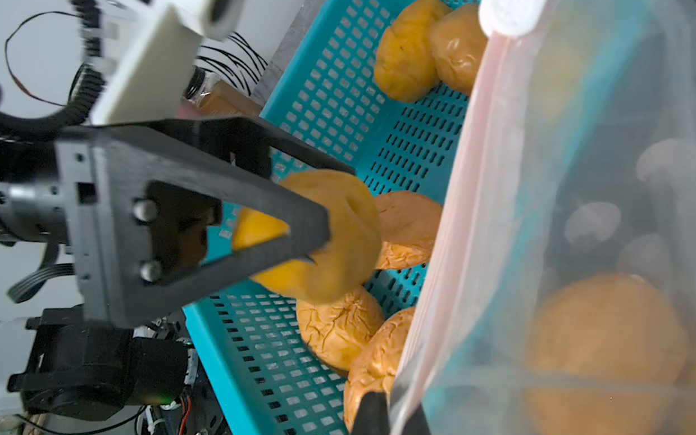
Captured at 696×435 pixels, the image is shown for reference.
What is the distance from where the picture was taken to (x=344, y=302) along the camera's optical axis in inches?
10.99

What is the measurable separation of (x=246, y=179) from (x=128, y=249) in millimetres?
45

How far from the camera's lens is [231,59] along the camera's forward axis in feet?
2.16

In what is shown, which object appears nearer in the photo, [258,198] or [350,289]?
[258,198]

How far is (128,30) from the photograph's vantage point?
0.524 ft

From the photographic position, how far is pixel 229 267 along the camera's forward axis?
5.79 inches

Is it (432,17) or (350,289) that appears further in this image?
(432,17)

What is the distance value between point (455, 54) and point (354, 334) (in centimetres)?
20.5

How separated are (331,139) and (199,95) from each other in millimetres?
245

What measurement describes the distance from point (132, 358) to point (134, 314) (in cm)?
31.7

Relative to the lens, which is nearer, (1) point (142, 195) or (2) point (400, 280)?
(1) point (142, 195)

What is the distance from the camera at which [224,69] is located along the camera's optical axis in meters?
0.66

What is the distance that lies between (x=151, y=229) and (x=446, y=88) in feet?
0.94

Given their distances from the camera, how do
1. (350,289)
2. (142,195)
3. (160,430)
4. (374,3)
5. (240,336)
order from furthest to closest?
1. (160,430)
2. (374,3)
3. (240,336)
4. (350,289)
5. (142,195)

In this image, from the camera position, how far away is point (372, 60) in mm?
364

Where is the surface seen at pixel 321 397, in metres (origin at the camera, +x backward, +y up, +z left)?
(-0.255, -0.108, 0.015)

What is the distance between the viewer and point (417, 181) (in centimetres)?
33.3

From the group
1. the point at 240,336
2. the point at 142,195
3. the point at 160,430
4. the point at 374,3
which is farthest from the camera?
the point at 160,430

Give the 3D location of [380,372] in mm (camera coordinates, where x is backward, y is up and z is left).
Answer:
(-218, -81, -19)

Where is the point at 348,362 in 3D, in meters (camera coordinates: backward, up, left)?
(-0.266, -0.092, -0.002)

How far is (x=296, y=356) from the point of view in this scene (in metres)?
0.28

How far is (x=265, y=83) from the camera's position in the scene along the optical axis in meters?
0.61

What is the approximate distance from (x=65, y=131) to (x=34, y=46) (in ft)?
1.71
